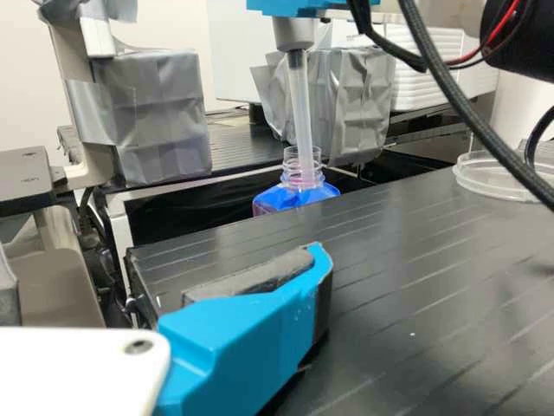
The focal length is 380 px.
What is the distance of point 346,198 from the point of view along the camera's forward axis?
0.31 metres

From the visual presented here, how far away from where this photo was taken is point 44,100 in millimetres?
1008

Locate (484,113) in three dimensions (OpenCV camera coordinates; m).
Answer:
(0.390, -0.178, 0.719)

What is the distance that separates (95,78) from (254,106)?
385 mm

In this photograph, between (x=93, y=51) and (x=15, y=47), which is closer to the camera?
(x=93, y=51)

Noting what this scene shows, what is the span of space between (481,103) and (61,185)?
0.71 meters

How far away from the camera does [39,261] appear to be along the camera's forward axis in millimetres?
326

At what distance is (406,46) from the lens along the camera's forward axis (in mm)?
444

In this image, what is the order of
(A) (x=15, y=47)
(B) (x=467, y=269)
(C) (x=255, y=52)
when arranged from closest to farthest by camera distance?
(B) (x=467, y=269)
(C) (x=255, y=52)
(A) (x=15, y=47)

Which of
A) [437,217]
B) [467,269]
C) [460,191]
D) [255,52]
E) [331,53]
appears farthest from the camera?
[255,52]

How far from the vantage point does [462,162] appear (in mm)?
348

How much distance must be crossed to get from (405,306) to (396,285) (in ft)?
0.06

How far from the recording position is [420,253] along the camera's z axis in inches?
8.61

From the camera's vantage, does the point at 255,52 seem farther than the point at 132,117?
Yes

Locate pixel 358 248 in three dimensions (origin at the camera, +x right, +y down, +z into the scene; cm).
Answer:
(4.9, 2.4, 22.6)

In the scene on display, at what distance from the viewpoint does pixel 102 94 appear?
12.71 inches

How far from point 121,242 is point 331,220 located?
0.22 meters

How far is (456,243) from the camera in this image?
0.752ft

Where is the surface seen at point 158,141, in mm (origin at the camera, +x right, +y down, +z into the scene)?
(-110, -62, 352)

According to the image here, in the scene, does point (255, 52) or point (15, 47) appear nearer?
point (255, 52)

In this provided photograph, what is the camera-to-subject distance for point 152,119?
13.57 inches

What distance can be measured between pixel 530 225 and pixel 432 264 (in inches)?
3.75

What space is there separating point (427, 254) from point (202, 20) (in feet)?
3.58
